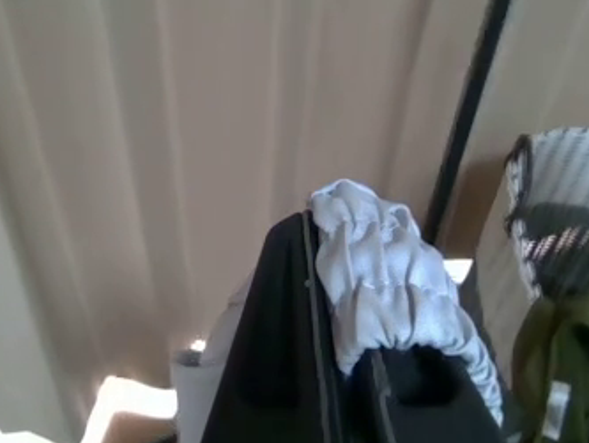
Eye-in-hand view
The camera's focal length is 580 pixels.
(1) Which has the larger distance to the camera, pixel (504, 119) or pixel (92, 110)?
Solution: Pixel (504, 119)
